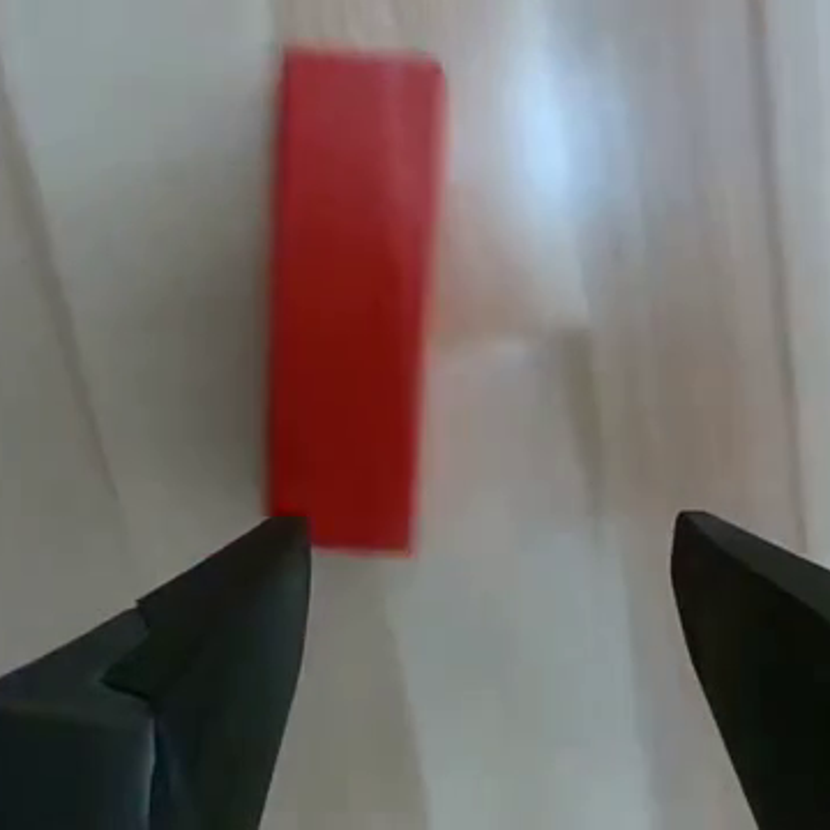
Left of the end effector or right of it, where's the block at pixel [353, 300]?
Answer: Left!
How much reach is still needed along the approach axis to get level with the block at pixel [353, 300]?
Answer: Looks like 0.014m.
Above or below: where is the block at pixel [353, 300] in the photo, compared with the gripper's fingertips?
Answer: The block at pixel [353, 300] appears above the gripper's fingertips in the photo.
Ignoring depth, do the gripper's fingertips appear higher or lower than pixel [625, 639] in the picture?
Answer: The gripper's fingertips are higher in the picture.
